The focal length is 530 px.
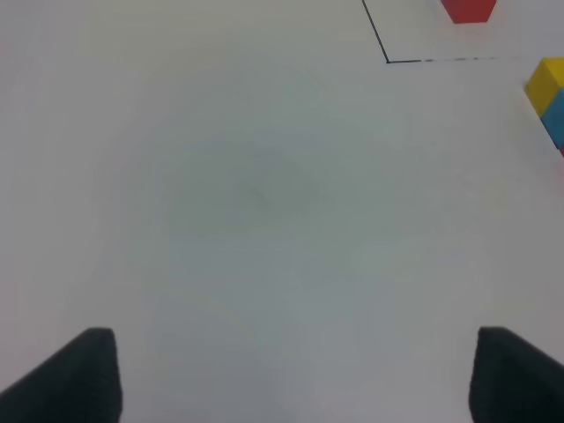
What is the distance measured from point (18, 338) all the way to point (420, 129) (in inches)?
13.46

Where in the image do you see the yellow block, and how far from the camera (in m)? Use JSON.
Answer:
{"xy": [546, 81], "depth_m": 0.461}

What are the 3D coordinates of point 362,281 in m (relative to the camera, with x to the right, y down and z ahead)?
(0.052, 0.046, 0.365)

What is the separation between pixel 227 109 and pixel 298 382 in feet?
0.794

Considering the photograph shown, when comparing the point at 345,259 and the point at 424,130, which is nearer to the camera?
the point at 345,259

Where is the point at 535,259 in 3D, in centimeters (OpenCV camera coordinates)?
(17.9, 3.2, 38.8)

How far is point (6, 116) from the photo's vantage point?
1.417ft

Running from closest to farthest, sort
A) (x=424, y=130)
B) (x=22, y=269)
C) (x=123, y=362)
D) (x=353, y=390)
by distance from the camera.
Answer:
(x=123, y=362), (x=353, y=390), (x=22, y=269), (x=424, y=130)

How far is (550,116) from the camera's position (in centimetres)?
45.8

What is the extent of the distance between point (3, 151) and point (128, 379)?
368mm

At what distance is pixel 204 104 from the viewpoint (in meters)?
0.459

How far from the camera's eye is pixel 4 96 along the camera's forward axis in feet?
1.463

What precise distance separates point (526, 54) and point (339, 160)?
0.250m

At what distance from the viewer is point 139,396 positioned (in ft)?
0.356

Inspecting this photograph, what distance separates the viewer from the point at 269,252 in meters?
0.373

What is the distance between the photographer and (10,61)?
47.4 cm

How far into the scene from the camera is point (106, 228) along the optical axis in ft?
1.227

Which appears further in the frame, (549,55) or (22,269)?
(549,55)
